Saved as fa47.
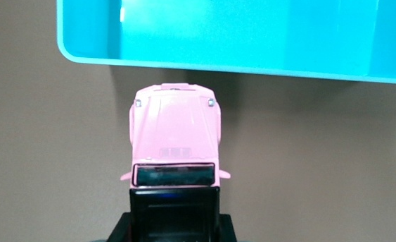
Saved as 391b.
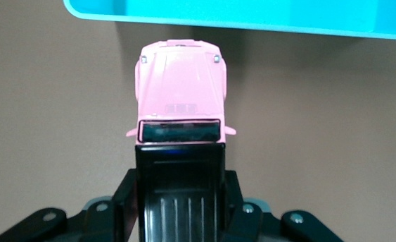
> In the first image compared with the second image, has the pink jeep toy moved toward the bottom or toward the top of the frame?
toward the bottom
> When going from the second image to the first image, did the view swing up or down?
up
